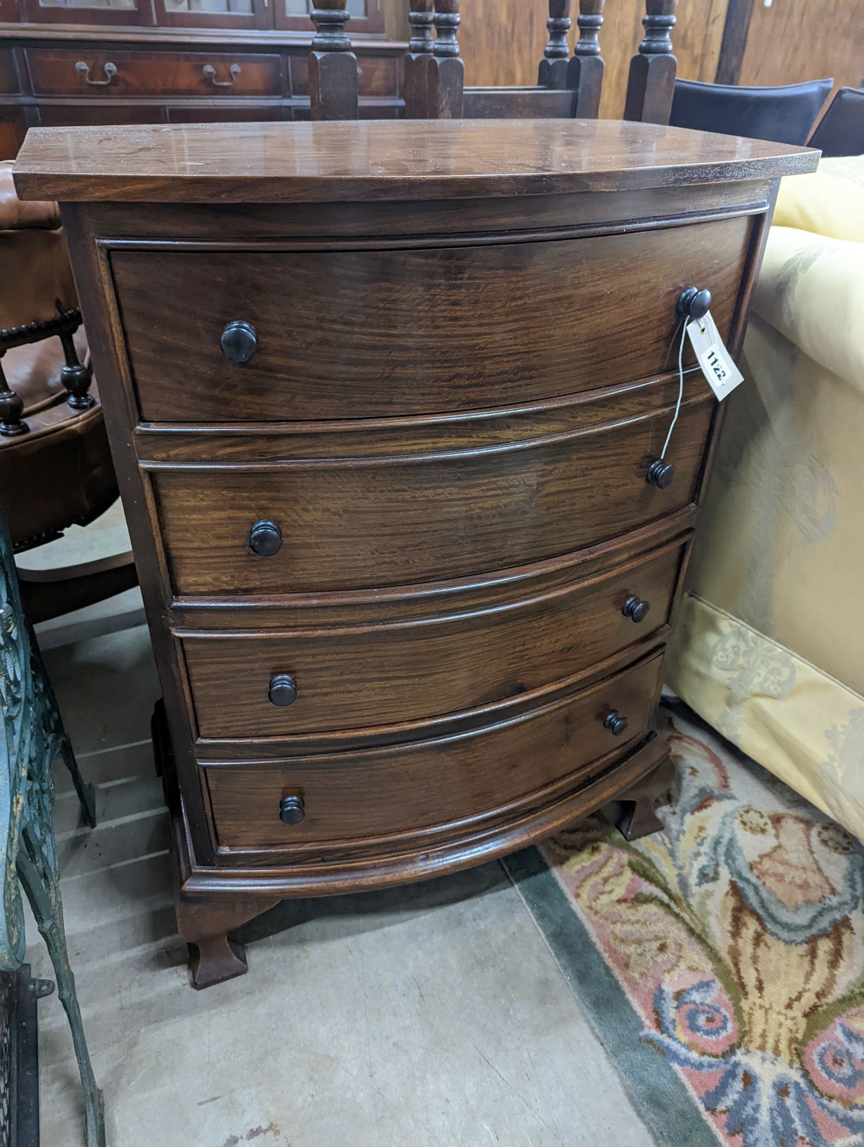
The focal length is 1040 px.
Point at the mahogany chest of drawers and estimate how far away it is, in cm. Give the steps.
Location: (402, 471)
Edges: (353, 885), (443, 127)
Apparent span = sqrt((443 - 353)**2 + (885 - 127)**2) = 763 px
Physical span ~ 63.5 cm
Depth = focal length * physical span / apparent span = 1040 * 63.5 / 763 = 86.6 cm
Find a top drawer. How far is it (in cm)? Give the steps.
Location: (410, 320)
Edges: (130, 348), (735, 293)
Apparent span = sqrt((735 - 130)**2 + (348 - 293)**2) = 607 px
Physical span ~ 45.8 cm
Depth = focal length * physical span / apparent span = 1040 * 45.8 / 607 = 78.5 cm
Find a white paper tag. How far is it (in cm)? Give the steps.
Location: (712, 355)
Edges: (697, 319), (729, 391)
Apparent span = sqrt((729 - 697)**2 + (391 - 319)**2) = 79 px
Physical span ~ 7.1 cm
Depth = focal length * physical span / apparent span = 1040 * 7.1 / 79 = 93.5 cm
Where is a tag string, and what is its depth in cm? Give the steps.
Location: (679, 389)
Edges: (661, 460), (685, 319)
Apparent span = sqrt((685 - 661)**2 + (460 - 319)**2) = 143 px
Physical span ~ 12.7 cm
Depth = focal length * physical span / apparent span = 1040 * 12.7 / 143 = 92.4 cm
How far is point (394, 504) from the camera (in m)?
0.856
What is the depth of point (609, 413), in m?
0.908
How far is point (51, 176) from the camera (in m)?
0.679
